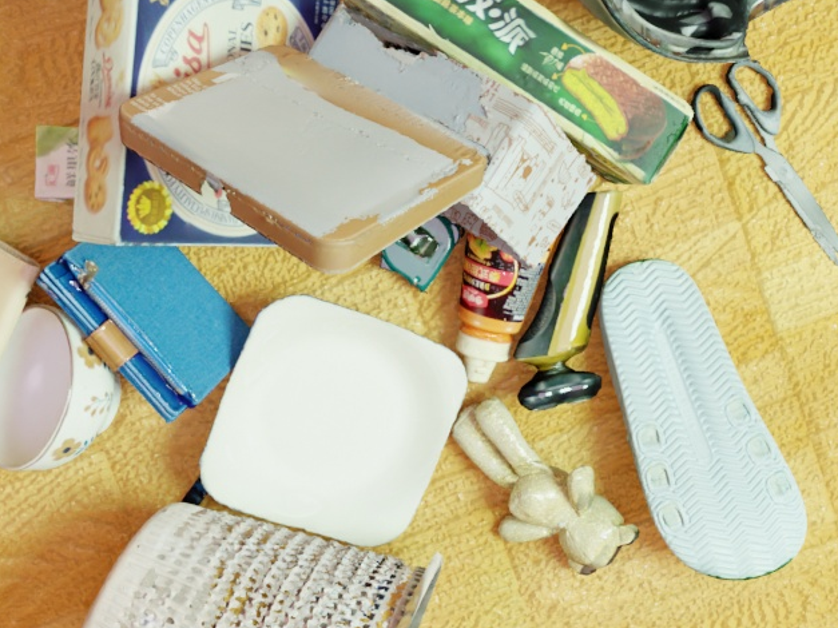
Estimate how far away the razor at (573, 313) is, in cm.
87.5
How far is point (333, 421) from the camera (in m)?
0.864
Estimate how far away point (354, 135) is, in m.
0.683
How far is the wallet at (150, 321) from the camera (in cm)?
84.2
